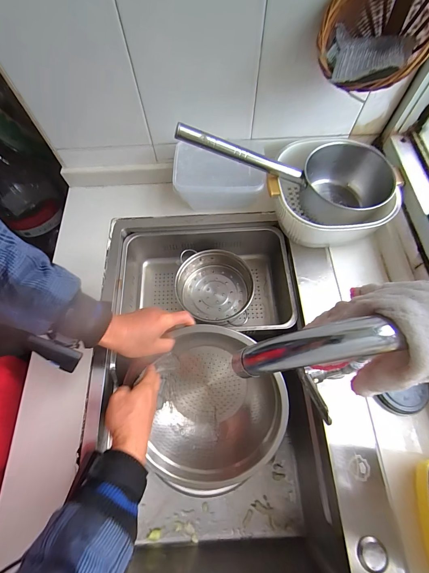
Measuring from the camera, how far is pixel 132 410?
370mm

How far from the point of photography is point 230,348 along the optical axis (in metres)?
0.542

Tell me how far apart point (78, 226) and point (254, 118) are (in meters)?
0.499

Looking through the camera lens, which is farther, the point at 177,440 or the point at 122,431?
the point at 177,440

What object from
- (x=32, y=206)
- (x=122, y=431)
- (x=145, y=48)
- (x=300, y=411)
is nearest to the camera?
(x=122, y=431)

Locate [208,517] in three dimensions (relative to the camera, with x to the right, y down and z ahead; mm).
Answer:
(-13, 461, 543)

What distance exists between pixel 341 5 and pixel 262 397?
0.618 metres

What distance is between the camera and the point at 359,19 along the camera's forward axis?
0.378 m

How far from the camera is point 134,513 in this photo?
299 mm

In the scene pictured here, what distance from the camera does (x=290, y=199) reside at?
58.4cm

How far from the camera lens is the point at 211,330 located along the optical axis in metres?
0.455

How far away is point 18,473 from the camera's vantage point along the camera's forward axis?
1.367 ft

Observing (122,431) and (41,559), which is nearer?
(41,559)

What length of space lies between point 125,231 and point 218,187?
224 mm

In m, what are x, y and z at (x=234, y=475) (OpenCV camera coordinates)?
(0.034, 0.329, 0.473)

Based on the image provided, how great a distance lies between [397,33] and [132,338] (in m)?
0.562

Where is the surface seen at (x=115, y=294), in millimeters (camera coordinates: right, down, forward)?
(-195, 16, 536)

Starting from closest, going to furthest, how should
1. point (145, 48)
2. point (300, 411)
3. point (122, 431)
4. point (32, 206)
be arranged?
point (122, 431) → point (145, 48) → point (300, 411) → point (32, 206)

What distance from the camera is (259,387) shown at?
1.773 ft

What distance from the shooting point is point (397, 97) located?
48.4 cm

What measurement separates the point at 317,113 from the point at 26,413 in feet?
2.459

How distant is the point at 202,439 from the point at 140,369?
0.198 m

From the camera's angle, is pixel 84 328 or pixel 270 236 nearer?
pixel 84 328
